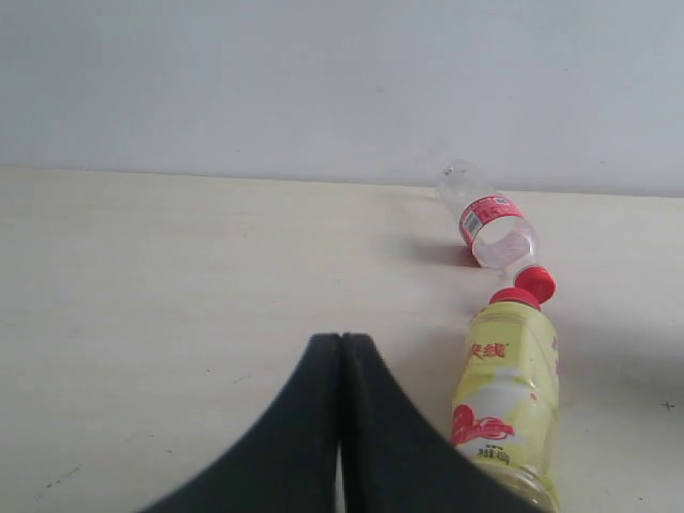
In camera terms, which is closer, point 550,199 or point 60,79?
point 60,79

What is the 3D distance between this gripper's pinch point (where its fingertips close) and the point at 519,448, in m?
0.200

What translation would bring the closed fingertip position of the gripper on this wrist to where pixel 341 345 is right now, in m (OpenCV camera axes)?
(-0.001, -0.009, -0.012)

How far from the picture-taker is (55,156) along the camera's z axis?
64.3cm

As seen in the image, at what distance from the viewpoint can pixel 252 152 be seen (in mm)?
670

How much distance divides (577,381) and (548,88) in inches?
15.92

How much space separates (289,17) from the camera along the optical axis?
589mm

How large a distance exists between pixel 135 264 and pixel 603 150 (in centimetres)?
62.1

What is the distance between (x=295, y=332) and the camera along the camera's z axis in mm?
428

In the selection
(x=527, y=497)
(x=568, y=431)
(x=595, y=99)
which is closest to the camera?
(x=527, y=497)

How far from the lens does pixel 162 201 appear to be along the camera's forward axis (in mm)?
602

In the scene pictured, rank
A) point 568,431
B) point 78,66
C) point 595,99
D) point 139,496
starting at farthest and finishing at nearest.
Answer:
point 595,99, point 78,66, point 568,431, point 139,496

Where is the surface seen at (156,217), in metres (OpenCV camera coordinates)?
(-0.198, -0.017, 0.569)

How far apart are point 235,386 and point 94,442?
0.092m

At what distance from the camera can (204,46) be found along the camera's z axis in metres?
0.595

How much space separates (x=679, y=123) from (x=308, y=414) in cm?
81.3

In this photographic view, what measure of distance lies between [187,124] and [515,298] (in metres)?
0.435

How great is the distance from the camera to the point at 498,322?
372 mm

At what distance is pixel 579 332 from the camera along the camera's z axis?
1.533 ft

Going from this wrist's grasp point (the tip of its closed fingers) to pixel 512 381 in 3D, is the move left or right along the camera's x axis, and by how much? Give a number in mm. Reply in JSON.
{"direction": "right", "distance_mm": 102}

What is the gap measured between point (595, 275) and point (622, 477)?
0.258 meters

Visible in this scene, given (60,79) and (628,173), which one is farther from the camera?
(628,173)

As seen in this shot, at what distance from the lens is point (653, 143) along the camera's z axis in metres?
0.737

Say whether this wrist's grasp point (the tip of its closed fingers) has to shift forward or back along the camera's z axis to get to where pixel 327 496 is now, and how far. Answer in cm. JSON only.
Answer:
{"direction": "back", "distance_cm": 5.8}

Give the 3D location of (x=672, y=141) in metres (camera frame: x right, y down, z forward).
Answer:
(0.462, -0.127, 0.738)

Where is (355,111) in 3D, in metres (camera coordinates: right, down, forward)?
(0.019, -0.152, 0.658)

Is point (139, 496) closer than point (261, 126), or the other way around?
point (139, 496)
